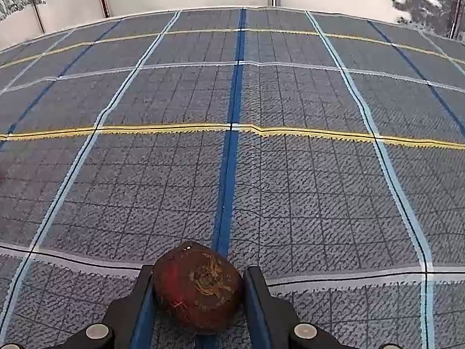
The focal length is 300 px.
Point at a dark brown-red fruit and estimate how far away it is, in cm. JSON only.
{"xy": [198, 290], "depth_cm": 10.1}
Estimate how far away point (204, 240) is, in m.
0.145
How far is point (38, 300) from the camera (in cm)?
13.0
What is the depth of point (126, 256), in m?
0.143
